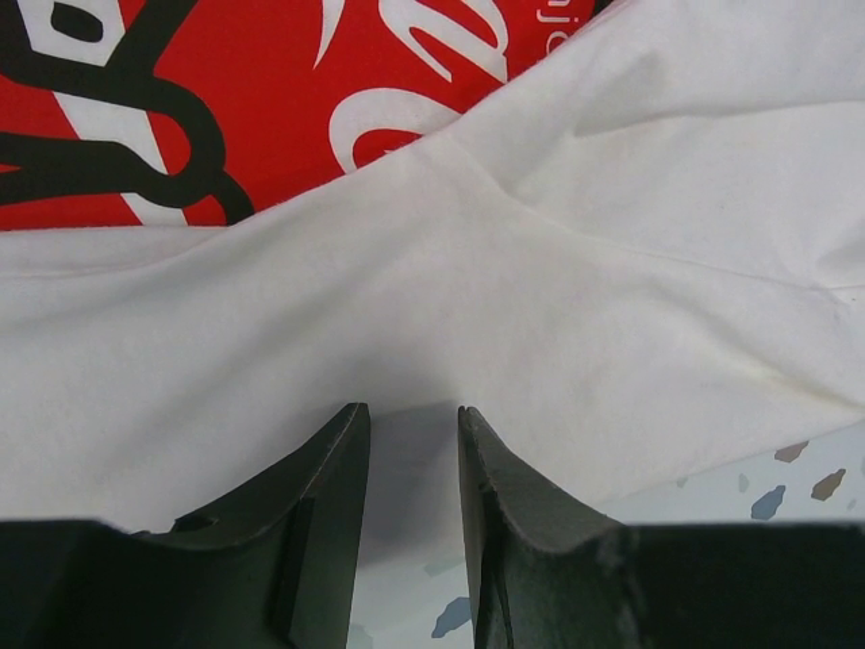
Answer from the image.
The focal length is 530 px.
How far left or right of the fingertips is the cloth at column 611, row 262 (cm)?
6.0 to the right
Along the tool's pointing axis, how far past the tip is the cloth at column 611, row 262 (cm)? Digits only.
4.0
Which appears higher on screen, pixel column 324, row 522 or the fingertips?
the fingertips
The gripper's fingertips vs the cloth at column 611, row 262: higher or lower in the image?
lower
